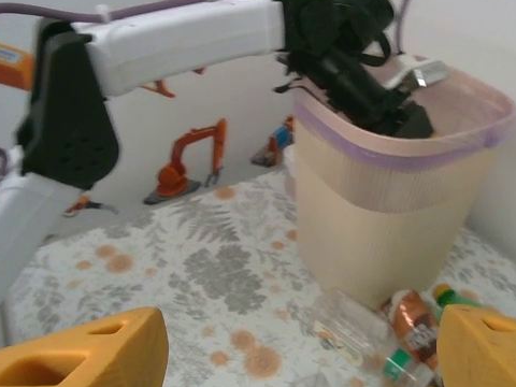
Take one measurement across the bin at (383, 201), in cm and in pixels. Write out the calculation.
Physical size ≈ 24.9 cm
Edges: (296, 193), (480, 185)
Size in the image = √((480 - 296)² + (193 - 185)²) = 184 px
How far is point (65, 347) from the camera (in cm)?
7.2
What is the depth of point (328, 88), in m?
0.480
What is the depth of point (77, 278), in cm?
63.5
